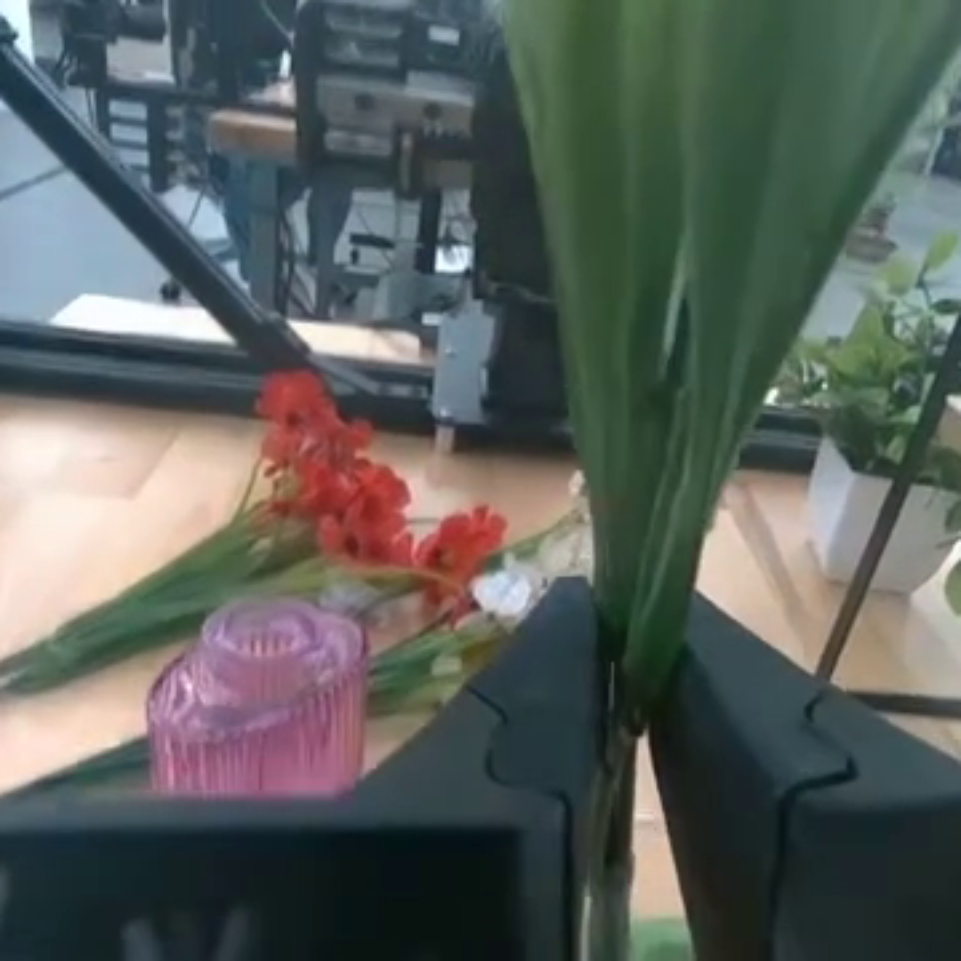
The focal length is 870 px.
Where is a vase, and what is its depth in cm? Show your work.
Location: (254, 711)
Opposite edges: (150, 695), (364, 701)
Apparent span = √((364 − 150)² + (701 − 695)²) = 214 px
Real span ≈ 6.0 cm
Depth = focal length × real span ÷ apparent span = 870 × 6.0 ÷ 214 = 24.4 cm
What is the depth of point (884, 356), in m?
0.394
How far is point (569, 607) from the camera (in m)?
0.093
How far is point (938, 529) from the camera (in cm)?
41.7
